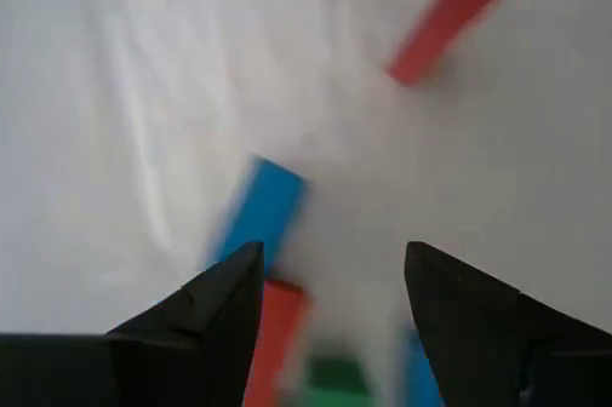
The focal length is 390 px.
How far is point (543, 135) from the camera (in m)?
0.186
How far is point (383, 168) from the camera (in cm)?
18.8
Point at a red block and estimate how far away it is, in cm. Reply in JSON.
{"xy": [409, 66], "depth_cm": 16.5}
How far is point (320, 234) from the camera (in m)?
0.188
